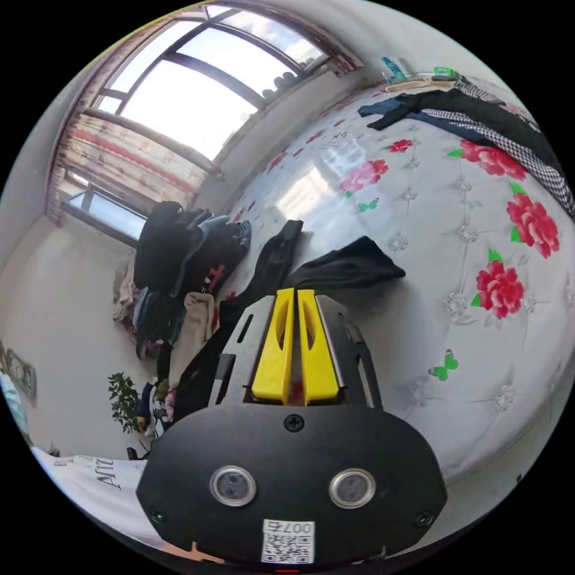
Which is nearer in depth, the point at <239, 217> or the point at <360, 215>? the point at <360, 215>
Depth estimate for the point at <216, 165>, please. ~116.9 centimeters
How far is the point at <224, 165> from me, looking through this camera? ~122.2 centimeters
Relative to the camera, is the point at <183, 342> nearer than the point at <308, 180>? no
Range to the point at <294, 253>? ~43.1 centimeters
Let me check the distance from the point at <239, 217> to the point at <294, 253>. ~80.2 centimeters
